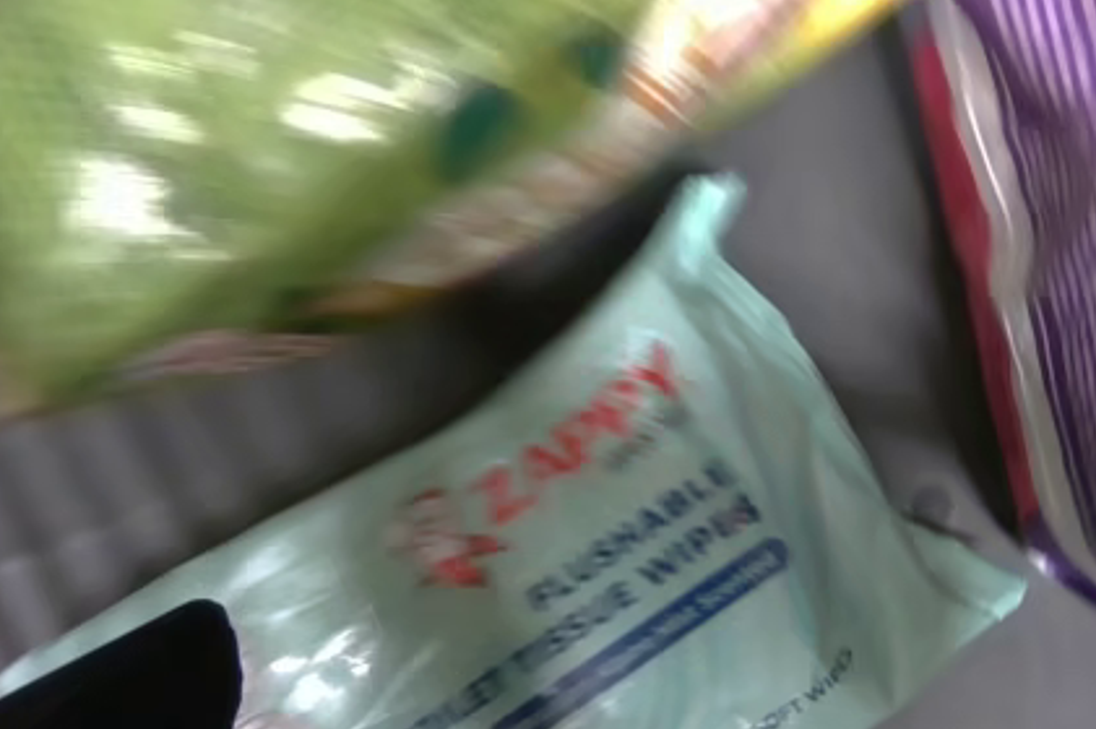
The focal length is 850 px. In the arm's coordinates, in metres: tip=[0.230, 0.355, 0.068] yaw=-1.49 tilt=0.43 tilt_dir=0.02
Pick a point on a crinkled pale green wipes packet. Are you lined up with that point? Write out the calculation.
Crinkled pale green wipes packet: pixel (602, 610)
Going straight down, the gripper lands at: (656, 592)
Error right in the image ≈ -0.007 m
Error up in the image ≈ -0.002 m
Image right, in the arm's axes = (cos(yaw), sin(yaw)) = (cos(-1.49), sin(-1.49)) = (0.081, -0.997)
Image up, in the arm's axes = (-sin(yaw), cos(yaw)) = (0.997, 0.081)
Move = error right · image right + error up · image up = -0.007 · (0.081, -0.997) + (-0.002) · (0.997, 0.081) = (-0.003, 0.007) m
Target = tip + move = (0.230, 0.355) + (-0.003, 0.007) = (0.227, 0.362) m
Distance to move = √((-0.003)² + 0.007²) = 0.008 m
Lined up (within 0.02 m)? 0.008 < 0.02, so yes
